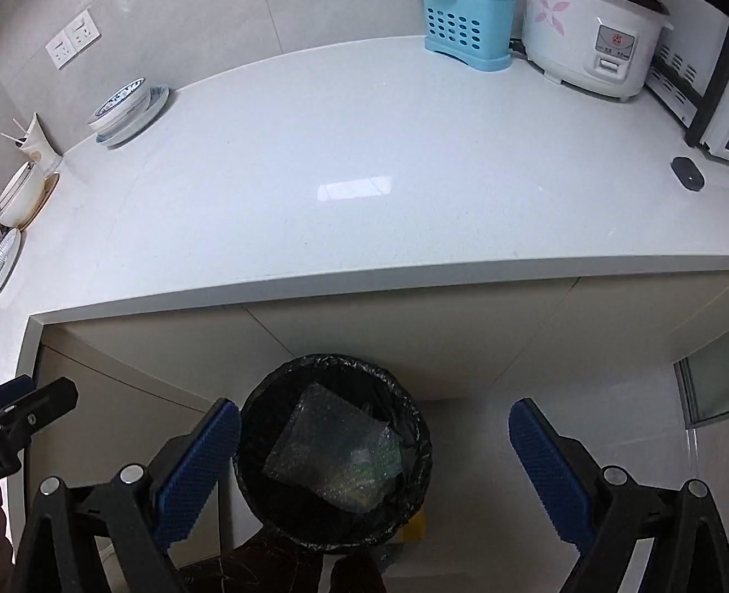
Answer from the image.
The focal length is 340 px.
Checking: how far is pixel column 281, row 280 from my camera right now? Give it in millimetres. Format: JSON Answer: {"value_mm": 300}
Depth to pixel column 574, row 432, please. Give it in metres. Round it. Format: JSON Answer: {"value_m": 0.90}
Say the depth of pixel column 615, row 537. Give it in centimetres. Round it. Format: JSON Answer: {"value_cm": 4}
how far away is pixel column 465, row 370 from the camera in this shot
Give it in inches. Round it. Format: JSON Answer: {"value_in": 25}
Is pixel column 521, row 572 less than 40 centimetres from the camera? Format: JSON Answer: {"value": false}
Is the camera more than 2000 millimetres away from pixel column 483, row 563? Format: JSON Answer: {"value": false}
